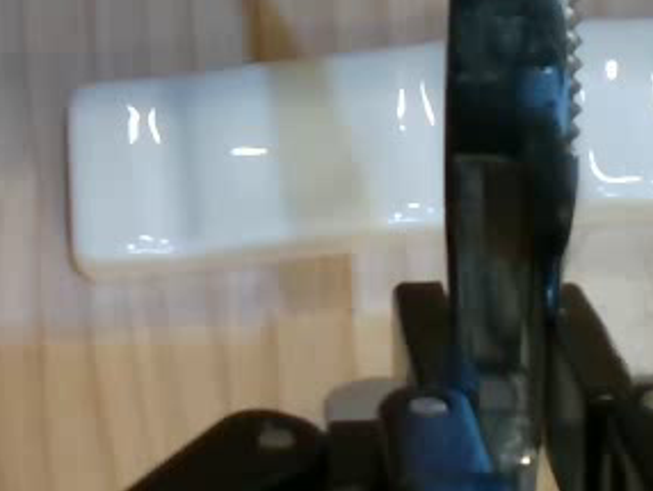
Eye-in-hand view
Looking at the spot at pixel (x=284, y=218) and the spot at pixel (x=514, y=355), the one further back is the spot at pixel (x=284, y=218).
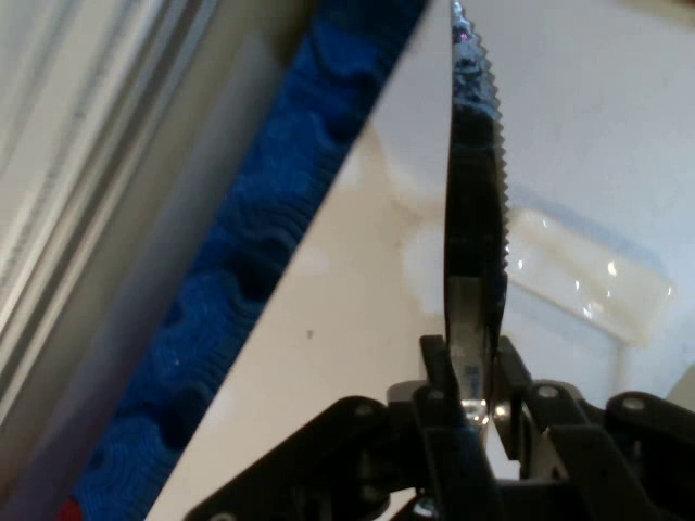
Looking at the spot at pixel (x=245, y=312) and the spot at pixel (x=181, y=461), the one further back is the spot at pixel (x=245, y=312).
